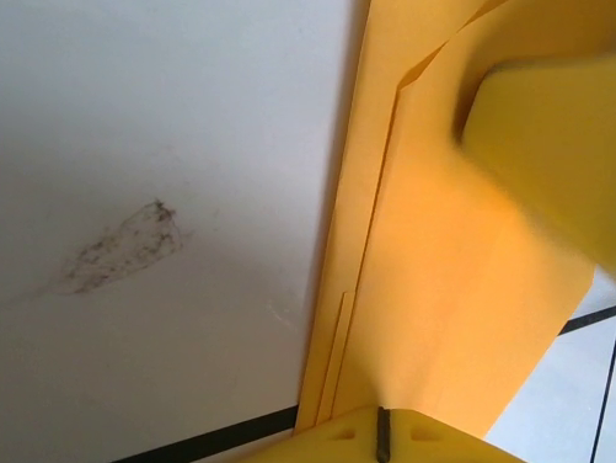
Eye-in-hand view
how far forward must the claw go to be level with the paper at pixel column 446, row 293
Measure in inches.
0.7 in
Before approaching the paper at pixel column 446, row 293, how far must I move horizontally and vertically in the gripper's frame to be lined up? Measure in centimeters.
1.3 cm to the right, 2.0 cm up
